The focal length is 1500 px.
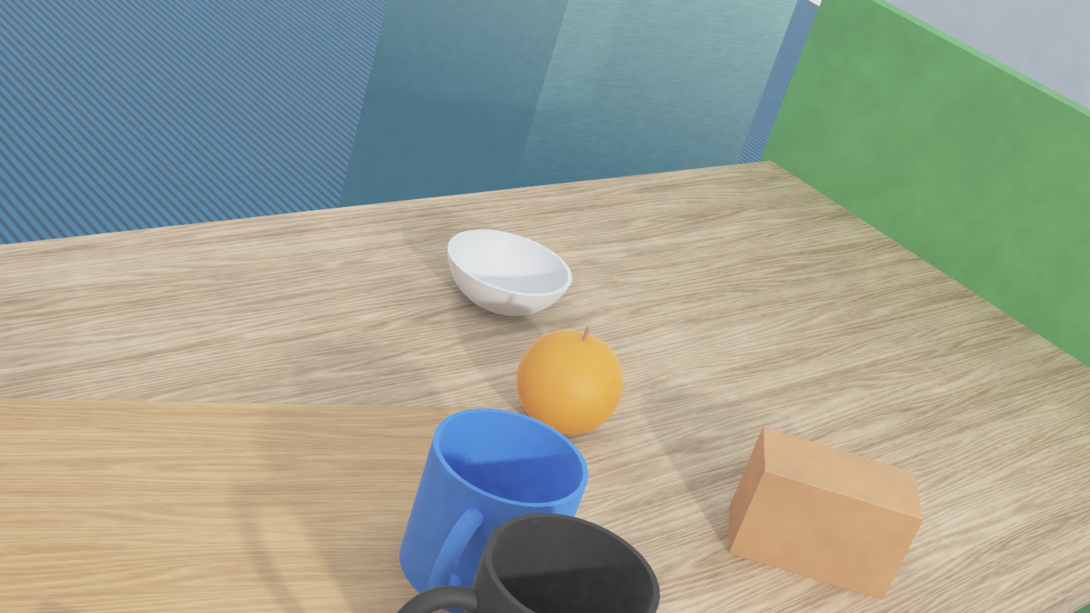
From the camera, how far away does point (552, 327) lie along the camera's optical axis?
108.2cm

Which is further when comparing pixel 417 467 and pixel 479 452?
pixel 417 467

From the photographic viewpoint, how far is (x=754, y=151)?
4.286 meters

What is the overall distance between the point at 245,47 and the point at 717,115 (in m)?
1.904

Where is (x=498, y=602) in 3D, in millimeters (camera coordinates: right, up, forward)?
(-20, -128, 645)

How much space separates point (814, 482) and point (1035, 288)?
1.735ft

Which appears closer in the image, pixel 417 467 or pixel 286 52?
pixel 417 467

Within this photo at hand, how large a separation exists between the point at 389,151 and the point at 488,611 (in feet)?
5.646

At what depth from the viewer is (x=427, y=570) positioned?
0.782 m

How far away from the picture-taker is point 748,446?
1.015m

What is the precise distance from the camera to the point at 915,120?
1.377m

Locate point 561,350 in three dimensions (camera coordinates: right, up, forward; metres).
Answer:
(0.010, -0.027, 0.934)

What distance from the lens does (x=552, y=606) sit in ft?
2.380

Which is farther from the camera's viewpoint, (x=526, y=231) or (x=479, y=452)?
(x=526, y=231)

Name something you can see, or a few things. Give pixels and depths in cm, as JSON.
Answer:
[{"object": "block", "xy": [824, 513], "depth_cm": 88.0}]

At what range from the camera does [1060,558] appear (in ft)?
3.287

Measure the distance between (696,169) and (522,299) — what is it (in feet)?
1.423

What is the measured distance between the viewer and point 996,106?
51.81 inches
